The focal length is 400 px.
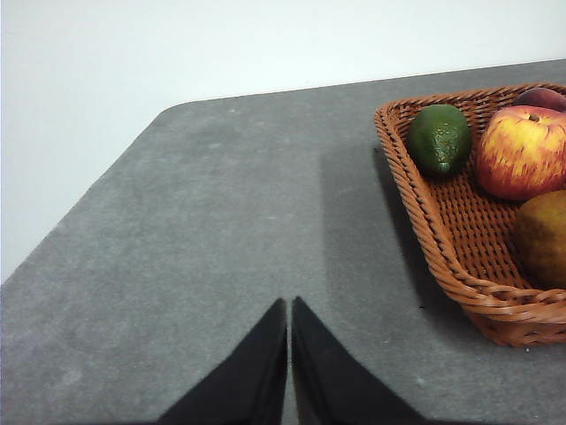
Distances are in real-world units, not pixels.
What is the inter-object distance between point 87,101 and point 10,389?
60.1cm

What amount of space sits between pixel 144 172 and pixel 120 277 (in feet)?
0.66

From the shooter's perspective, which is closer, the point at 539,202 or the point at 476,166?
the point at 539,202

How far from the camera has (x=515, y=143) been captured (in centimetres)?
29.7

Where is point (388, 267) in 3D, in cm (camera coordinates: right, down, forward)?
(7.4, 4.1, 29.9)

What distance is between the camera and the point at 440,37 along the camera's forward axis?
2.157 ft

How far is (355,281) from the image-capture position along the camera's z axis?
0.958ft

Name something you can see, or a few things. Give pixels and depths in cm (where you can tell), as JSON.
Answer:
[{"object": "yellowish fruit", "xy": [542, 237], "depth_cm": 24.0}, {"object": "basket", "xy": [459, 249]}]

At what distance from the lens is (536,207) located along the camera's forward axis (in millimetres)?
253

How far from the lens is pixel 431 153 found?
351mm

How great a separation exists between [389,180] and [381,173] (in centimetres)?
1.5

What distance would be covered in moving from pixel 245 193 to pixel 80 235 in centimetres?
16.4

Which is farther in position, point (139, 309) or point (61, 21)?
point (61, 21)

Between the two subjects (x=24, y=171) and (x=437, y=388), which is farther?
(x=24, y=171)

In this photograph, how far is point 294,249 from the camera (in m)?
0.33

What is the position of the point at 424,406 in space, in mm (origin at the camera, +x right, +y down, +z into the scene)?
(70, 101, 210)

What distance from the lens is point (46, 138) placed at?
2.495 ft

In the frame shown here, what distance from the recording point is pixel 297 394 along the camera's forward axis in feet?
0.37
